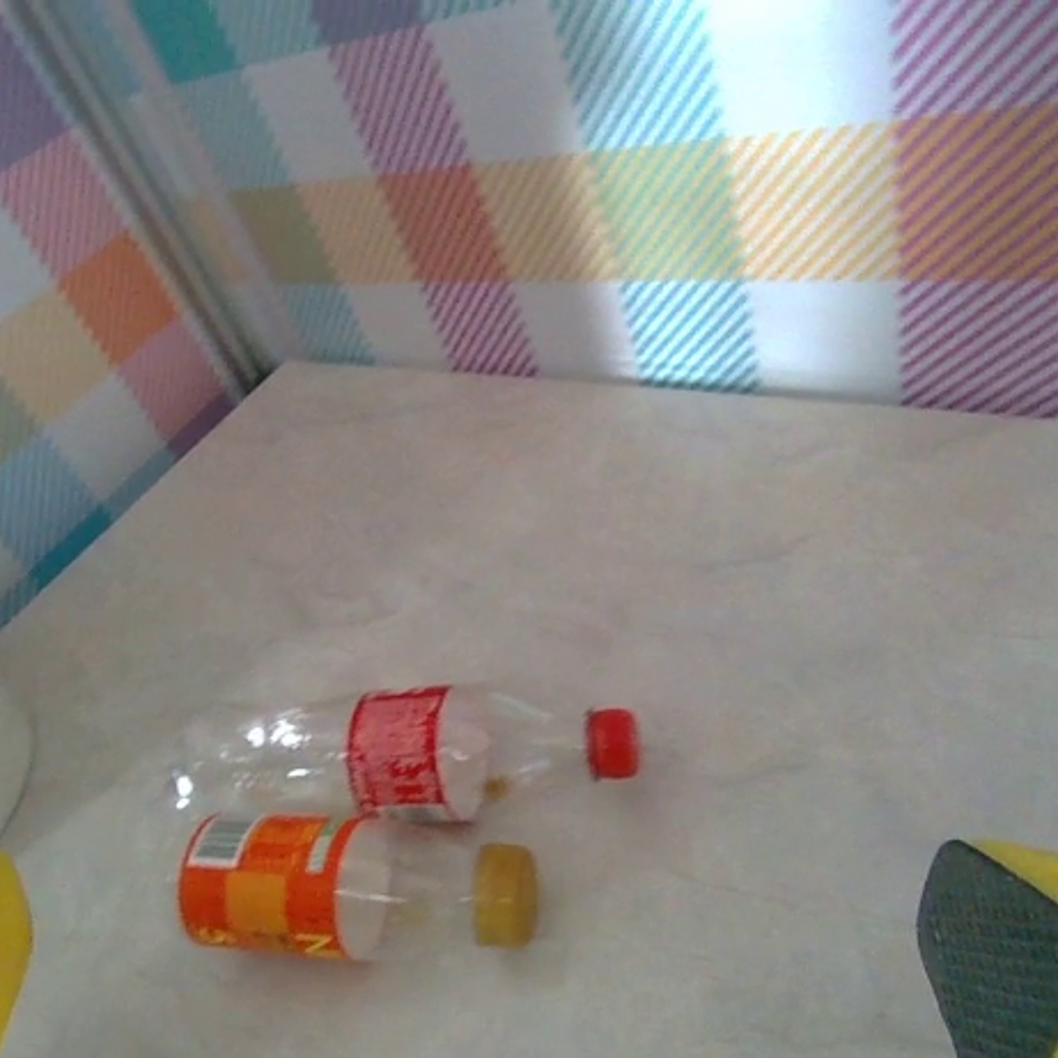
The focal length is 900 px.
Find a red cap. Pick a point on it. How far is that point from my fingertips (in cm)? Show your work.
Where the fingertips would meet: at (474, 893), depth ≈ 9.3 cm
Red cap: at (611, 724), depth ≈ 38.9 cm
Ahead = object depth - fingertip depth = 38.9 - 9.3 = 29.6 cm
Right of the fingertips ≈ 6.4 cm
Down from the fingertips ≈ 3.8 cm
Straight-line distance = √(ahead² + right² + down²) = √(29.6² + 6.4² + 3.8²) = 30.5 cm
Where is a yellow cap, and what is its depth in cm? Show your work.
Location: (503, 866)
Edges: (507, 845), (507, 946)
Size in pixels = 946 - 845 = 101 px
Actual size ≈ 3.8 cm
Depth = focal length × actual size / size in pixels = 900 × 3.8 / 101 = 33.9 cm
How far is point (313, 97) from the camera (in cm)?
62.7
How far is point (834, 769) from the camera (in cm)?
38.7
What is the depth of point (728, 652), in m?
0.450
